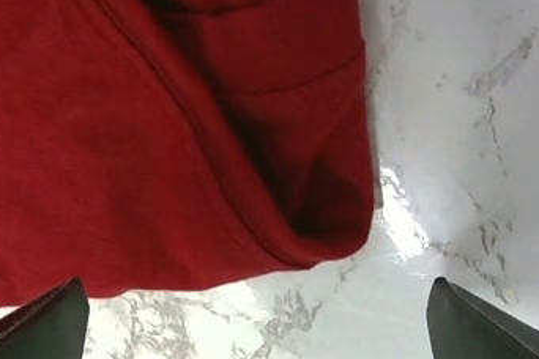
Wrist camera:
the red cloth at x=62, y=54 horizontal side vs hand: Left
